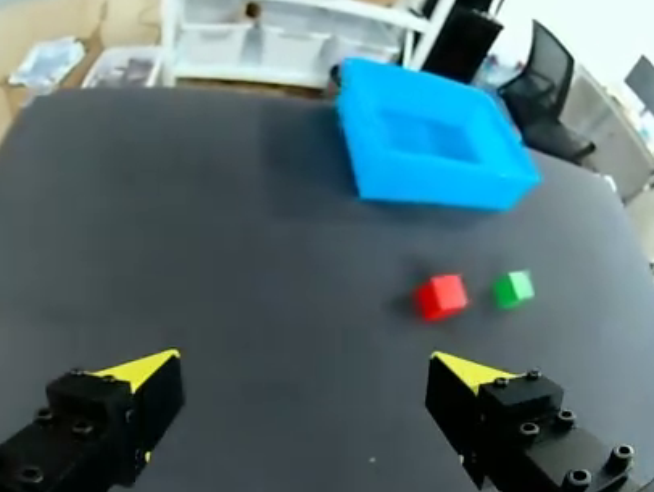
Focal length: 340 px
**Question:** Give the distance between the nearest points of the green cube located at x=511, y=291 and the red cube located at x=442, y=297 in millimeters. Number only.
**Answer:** 67

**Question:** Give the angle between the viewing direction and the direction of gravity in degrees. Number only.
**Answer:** 35

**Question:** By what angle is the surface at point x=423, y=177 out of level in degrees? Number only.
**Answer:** 86

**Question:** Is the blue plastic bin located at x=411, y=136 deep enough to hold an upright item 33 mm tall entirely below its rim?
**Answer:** yes

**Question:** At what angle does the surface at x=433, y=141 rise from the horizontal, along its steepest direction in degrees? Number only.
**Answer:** 2

